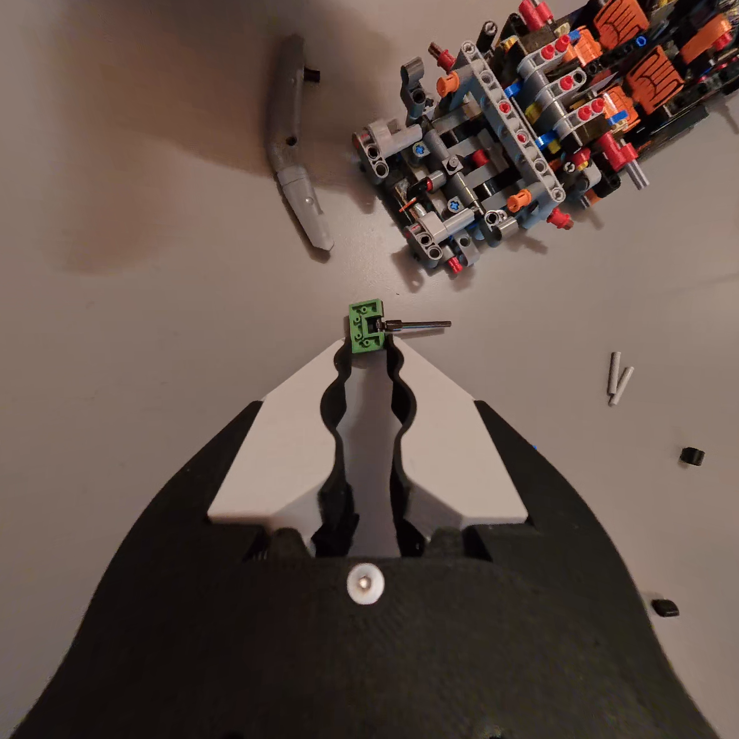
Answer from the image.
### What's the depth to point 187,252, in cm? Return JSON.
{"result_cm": 15.3}

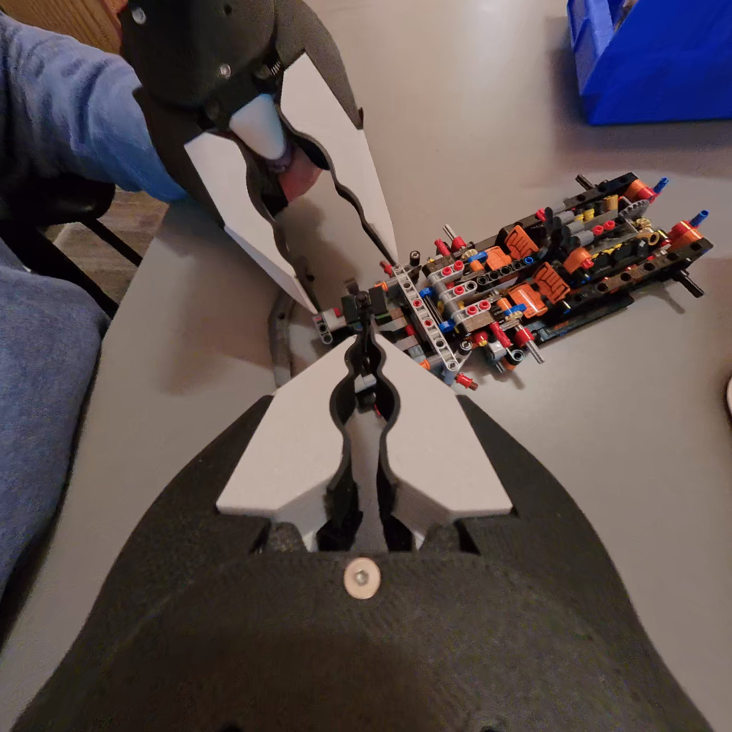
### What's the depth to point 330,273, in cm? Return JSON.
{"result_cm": 25.4}

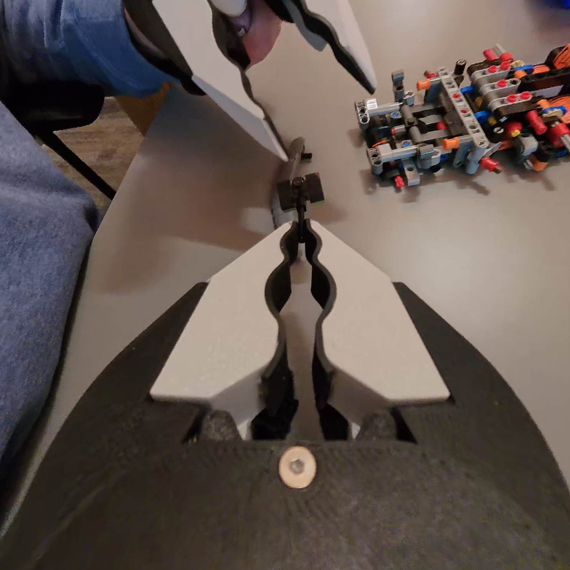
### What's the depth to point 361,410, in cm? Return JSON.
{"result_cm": 7.1}

